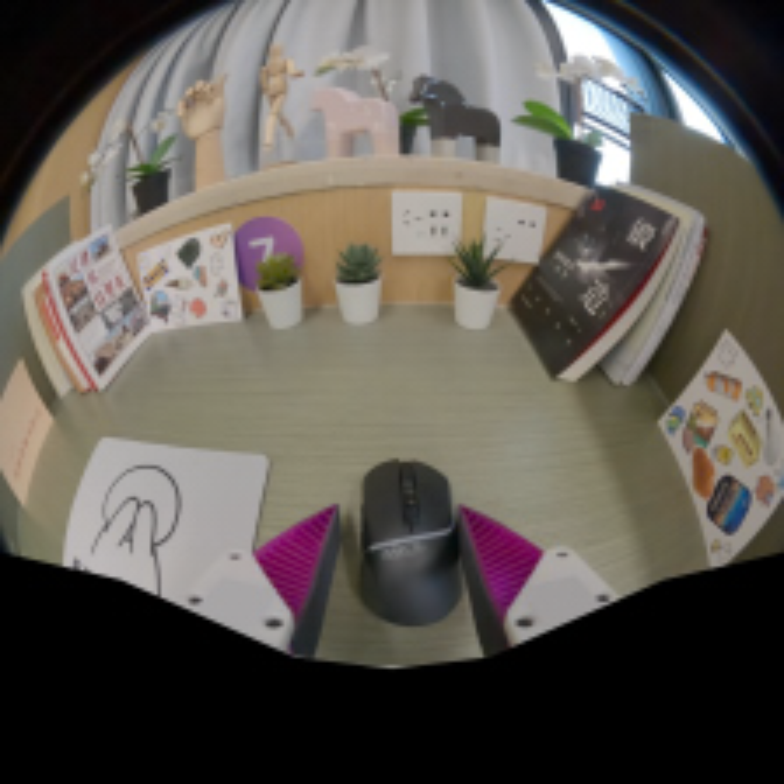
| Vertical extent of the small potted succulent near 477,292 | 10 centimeters |
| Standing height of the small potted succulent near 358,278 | 9 centimeters |
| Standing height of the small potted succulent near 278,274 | 9 centimeters |
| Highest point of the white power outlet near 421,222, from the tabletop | 15 centimeters |
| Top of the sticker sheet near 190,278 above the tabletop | 13 centimeters |
